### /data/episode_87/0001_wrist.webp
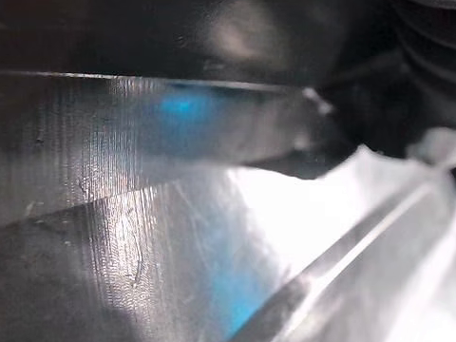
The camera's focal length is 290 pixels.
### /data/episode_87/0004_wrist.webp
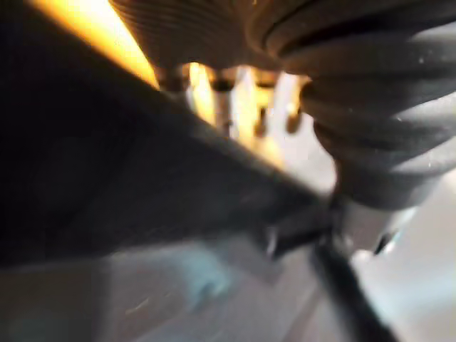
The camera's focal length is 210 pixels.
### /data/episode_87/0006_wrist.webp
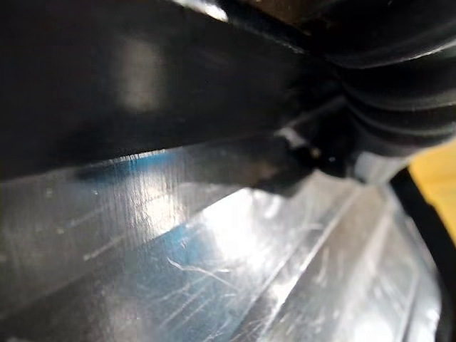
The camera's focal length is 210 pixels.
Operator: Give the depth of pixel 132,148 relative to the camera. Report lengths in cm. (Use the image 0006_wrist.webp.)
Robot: 6.7 cm.
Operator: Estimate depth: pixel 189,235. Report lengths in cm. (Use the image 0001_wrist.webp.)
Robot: 9.0 cm.
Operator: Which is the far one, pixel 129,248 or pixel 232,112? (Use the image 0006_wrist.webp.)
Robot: Pixel 232,112.
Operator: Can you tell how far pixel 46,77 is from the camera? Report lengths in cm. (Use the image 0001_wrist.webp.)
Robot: 7.4 cm.
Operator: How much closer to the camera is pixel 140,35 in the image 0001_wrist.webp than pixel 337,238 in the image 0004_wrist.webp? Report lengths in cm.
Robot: 4.9 cm.
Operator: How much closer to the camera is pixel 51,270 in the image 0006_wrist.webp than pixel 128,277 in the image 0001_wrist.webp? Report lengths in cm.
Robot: 2.6 cm.
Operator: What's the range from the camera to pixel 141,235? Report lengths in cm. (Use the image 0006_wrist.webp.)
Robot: 6.7 cm.
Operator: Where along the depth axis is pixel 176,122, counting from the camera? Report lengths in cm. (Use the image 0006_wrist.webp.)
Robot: 7.6 cm.
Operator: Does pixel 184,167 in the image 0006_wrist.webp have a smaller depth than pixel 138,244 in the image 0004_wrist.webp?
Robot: Yes.
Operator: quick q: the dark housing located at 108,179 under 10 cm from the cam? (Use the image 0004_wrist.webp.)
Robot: Yes.
